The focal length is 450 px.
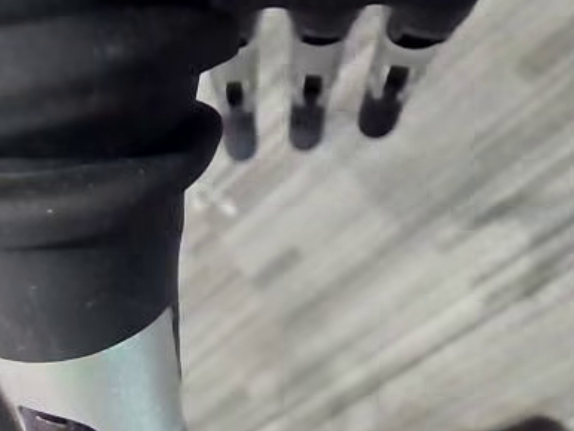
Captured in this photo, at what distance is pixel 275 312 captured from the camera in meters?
0.583

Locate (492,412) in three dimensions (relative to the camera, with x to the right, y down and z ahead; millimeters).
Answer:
(220, 210, 489)

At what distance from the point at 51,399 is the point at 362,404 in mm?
520

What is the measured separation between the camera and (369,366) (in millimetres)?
539

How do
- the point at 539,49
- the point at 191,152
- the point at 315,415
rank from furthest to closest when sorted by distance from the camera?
the point at 315,415, the point at 539,49, the point at 191,152

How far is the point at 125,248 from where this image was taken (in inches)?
2.52

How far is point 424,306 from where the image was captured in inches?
20.15

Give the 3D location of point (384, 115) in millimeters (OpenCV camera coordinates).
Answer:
(34, -35, 153)

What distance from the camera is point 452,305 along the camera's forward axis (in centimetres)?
50.0

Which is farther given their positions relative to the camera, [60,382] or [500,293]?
[500,293]

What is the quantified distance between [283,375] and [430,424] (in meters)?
0.182

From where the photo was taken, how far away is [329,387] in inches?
22.02

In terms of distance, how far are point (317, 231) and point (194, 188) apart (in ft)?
0.626

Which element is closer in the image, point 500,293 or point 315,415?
point 500,293

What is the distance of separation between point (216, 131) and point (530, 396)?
522 millimetres

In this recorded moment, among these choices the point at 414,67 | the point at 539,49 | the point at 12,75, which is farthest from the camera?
the point at 539,49

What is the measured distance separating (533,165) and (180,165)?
486mm

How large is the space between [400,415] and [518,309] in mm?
180

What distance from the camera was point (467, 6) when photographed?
87mm

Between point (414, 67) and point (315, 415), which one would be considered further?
point (315, 415)

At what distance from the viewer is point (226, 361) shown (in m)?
0.614

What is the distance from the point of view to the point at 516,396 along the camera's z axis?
48.0 cm

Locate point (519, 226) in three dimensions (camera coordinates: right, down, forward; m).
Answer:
(0.243, 0.011, 0.473)
